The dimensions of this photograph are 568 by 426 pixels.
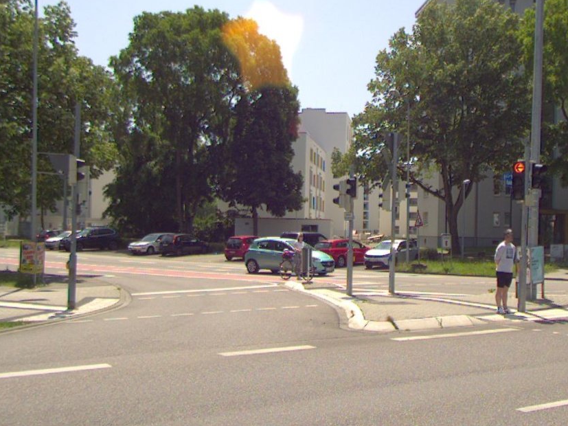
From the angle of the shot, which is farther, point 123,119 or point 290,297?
point 123,119

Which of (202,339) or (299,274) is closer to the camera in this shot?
(202,339)

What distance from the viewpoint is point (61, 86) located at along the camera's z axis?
2335 centimetres

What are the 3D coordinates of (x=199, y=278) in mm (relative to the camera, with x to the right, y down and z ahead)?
(-2848, 2125, 22810)

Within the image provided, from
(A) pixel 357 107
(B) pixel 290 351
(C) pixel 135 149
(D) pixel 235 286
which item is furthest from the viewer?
(C) pixel 135 149

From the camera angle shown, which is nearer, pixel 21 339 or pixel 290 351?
pixel 290 351

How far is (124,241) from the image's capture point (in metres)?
55.1

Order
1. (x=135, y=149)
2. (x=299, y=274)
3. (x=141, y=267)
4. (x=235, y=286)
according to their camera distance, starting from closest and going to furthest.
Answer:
1. (x=235, y=286)
2. (x=299, y=274)
3. (x=141, y=267)
4. (x=135, y=149)

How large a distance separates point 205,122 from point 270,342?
5790 cm

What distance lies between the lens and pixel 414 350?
349 inches

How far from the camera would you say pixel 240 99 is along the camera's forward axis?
203ft

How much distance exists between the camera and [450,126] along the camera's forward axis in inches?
1729

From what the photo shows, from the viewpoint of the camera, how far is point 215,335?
1003 centimetres

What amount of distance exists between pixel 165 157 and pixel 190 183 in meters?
3.37

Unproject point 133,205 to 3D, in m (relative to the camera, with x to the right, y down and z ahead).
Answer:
(-14.97, -0.74, 67.64)

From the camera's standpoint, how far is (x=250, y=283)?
20.7m

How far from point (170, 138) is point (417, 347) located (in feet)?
181

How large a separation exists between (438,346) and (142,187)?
5775cm

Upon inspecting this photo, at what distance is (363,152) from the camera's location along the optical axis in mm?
52349

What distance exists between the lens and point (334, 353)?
28.8ft

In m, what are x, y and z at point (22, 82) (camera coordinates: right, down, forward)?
(-9.30, -4.45, 24.50)

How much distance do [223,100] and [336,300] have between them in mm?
46985

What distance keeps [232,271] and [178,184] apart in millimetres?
39843
